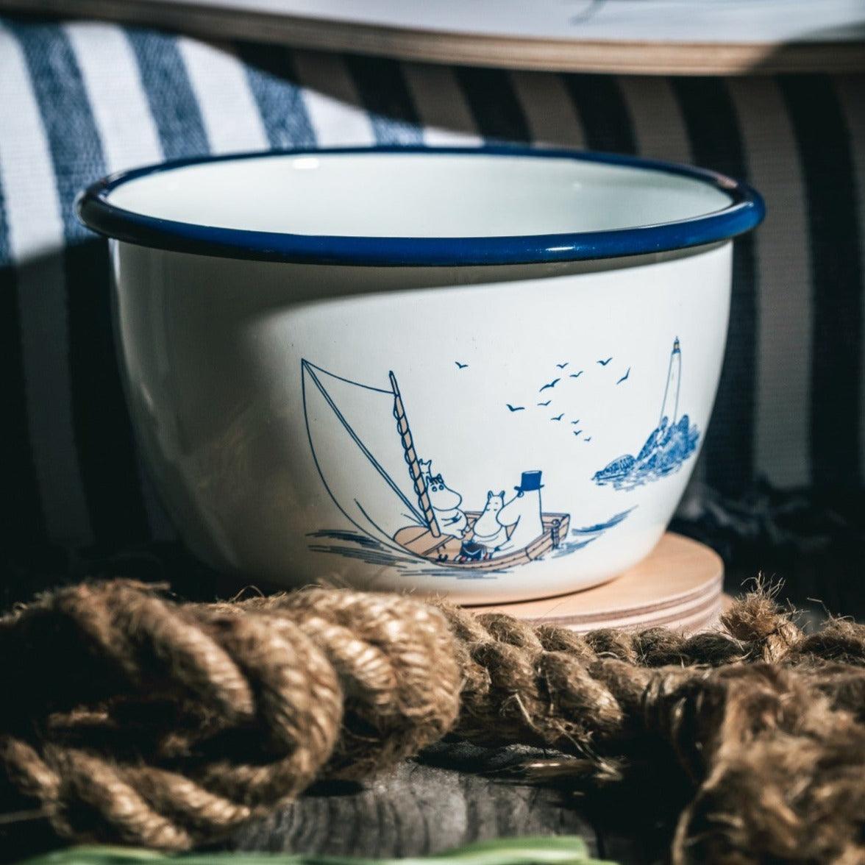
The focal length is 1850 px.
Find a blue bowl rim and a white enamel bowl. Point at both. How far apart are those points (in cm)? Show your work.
Blue bowl rim: pixel (423, 249), depth ~ 37.7 cm
White enamel bowl: pixel (421, 357), depth ~ 38.6 cm
Offset in the image plane ~ 2.2 cm
Depth offset = 38.6 - 37.7 = 0.9 cm
Distance = sqrt(offset in the image plane**2 + depth offset**2) = sqrt(2.2**2 + 0.9**2) = 2.4 cm
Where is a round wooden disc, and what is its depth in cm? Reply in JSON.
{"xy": [639, 594], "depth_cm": 43.4}
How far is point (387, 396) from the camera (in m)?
0.389
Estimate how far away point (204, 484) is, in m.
0.414
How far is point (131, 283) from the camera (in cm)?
41.3
